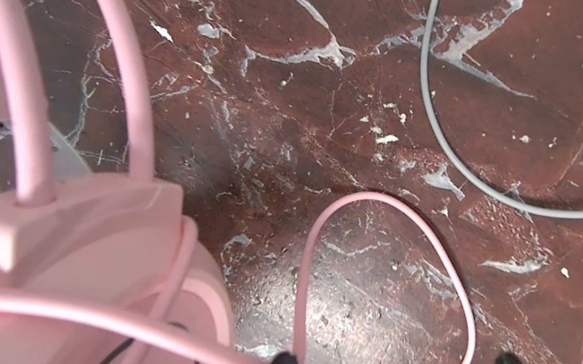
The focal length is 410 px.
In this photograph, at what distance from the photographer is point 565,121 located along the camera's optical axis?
198 mm

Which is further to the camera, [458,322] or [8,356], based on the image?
[458,322]

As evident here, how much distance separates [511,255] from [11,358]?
0.699ft

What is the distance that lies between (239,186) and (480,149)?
14.1cm

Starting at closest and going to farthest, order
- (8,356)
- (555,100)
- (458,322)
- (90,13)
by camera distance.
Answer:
(8,356)
(555,100)
(458,322)
(90,13)

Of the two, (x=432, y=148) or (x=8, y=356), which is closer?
(x=8, y=356)

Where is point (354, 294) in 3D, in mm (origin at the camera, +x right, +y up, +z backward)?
(38, -61, -247)

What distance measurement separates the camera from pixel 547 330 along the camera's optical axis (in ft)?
0.713

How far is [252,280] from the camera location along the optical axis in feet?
0.866

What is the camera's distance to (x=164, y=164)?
0.883ft

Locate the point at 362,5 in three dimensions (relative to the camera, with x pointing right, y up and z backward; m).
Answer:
(0.040, 0.093, -0.222)

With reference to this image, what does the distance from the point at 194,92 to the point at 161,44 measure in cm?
3.2

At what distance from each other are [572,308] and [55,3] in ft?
1.128

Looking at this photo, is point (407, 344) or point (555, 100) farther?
point (407, 344)

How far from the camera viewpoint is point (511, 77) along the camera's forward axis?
0.203 m

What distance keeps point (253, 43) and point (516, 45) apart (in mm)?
149

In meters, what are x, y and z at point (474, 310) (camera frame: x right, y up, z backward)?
(0.105, -0.070, -0.228)

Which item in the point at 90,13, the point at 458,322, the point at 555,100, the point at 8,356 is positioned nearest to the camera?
the point at 8,356

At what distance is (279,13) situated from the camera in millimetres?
237

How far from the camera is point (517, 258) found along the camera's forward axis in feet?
0.711

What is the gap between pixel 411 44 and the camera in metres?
0.217

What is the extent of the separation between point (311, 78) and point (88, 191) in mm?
148

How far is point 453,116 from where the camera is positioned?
8.50 inches
